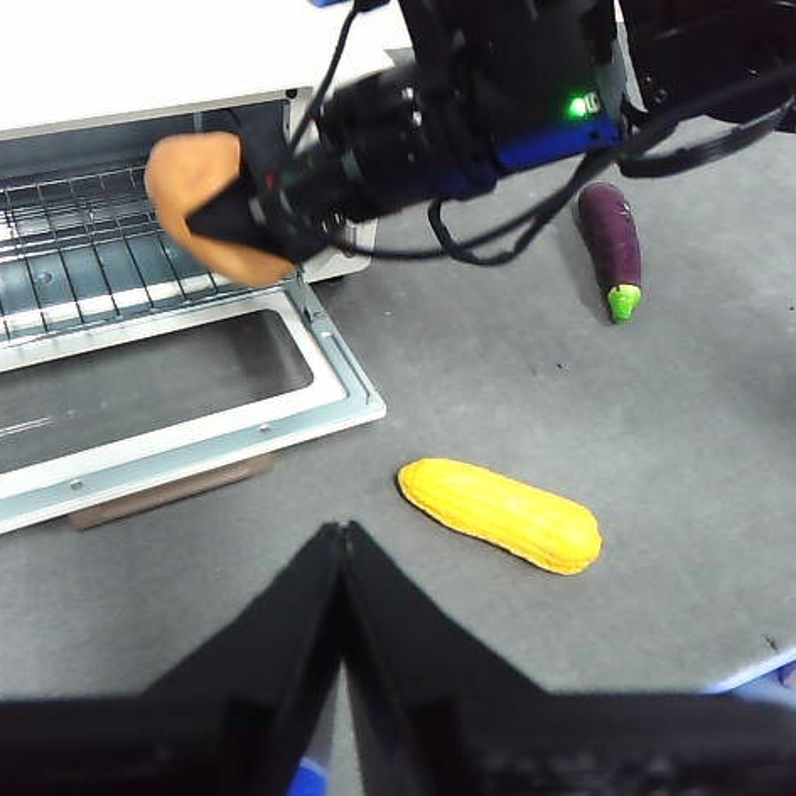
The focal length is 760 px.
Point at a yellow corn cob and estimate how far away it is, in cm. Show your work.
Position in the image: (542, 527)
Edges: (398, 473), (600, 550)
Size in pixels = sqrt((600 - 398)^2 + (550 - 473)^2) = 216 px
Actual size: about 13.6 cm
Depth = focal length * actual size / size in pixels = 760 * 13.6 / 216 = 47.9 cm
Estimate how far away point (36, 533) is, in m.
0.49
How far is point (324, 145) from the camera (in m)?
0.38
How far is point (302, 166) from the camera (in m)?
0.39
